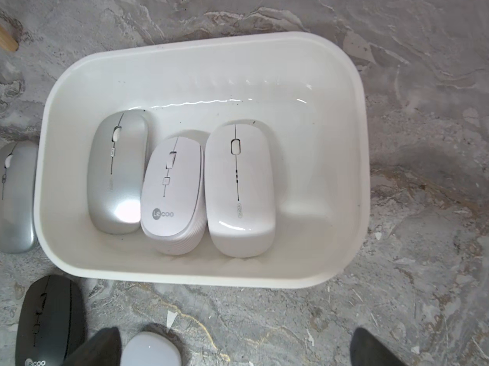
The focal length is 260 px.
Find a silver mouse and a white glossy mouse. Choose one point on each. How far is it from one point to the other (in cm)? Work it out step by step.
Silver mouse: at (117, 171), depth ≈ 24.4 cm
White glossy mouse: at (240, 189), depth ≈ 21.5 cm
Offset in the image plane ≈ 11.6 cm
Depth offset = 24.4 - 21.5 = 2.9 cm
Straight-line distance = √(offset in the image plane² + depth offset²) = √(11.6² + 2.9²) = 12.0 cm
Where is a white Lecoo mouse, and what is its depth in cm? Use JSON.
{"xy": [172, 195], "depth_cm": 22.1}
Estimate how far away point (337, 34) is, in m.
0.250
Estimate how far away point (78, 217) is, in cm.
23.1
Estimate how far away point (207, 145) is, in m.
0.234
